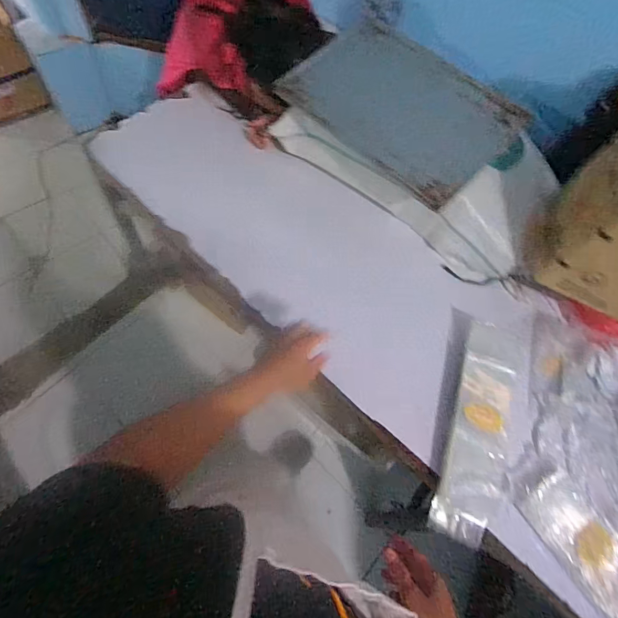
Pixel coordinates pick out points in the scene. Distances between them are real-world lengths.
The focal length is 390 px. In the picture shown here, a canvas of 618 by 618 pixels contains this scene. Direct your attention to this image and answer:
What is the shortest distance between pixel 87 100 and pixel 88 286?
84.4cm

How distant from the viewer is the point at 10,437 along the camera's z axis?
124.6cm

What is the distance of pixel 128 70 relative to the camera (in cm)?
157.0

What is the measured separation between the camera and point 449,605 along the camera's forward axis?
531mm

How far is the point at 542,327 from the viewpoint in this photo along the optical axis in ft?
2.800

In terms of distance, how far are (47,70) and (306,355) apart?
1.754m

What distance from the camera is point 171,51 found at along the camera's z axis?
1.027 meters

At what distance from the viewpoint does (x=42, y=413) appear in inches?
52.28

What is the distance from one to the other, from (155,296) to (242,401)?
88.6cm

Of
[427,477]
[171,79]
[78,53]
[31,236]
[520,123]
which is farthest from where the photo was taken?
[31,236]

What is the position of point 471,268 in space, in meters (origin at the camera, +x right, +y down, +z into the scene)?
(0.352, -0.093, 0.865)

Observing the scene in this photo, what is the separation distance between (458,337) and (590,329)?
0.278 metres

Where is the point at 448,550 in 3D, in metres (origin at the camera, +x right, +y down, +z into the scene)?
(0.237, 0.411, 0.716)

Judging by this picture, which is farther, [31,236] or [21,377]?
[31,236]

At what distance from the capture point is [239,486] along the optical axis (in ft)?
2.379

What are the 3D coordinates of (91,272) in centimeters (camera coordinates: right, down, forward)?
(-98.5, -16.7, 166.8)

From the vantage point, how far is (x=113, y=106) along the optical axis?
64.73 inches

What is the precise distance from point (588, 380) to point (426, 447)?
1.176 ft

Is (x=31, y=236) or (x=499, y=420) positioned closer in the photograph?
(x=499, y=420)

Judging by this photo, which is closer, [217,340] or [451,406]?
[451,406]

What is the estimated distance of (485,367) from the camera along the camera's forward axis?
2.556 feet

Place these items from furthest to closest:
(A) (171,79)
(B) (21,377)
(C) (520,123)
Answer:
(B) (21,377)
(A) (171,79)
(C) (520,123)

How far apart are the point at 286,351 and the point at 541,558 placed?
1.758 feet
